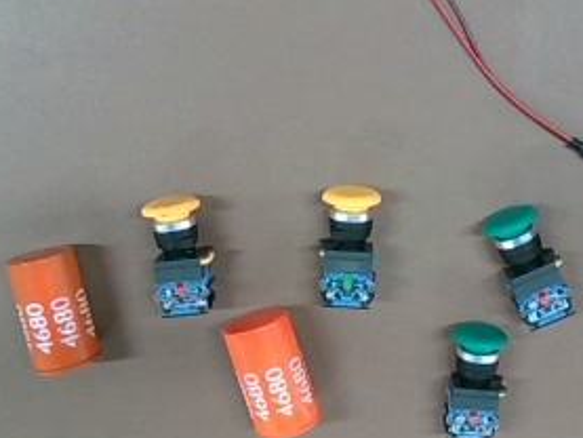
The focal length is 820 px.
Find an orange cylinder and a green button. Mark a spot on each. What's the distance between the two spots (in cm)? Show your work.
Orange cylinder: at (55, 316), depth ≈ 54.2 cm
Green button: at (504, 226), depth ≈ 53.7 cm
Difference in the image plane ≈ 30.3 cm
Depth difference = 54.2 - 53.7 = 0.5 cm
Straight-line distance = √(difference in the image plane² + depth difference²) = √(30.3² + 0.5²) = 30.3 cm
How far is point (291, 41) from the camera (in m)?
0.542
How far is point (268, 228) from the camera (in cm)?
56.9
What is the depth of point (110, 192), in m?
0.567
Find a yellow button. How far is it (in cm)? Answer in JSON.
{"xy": [344, 198], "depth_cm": 53.5}
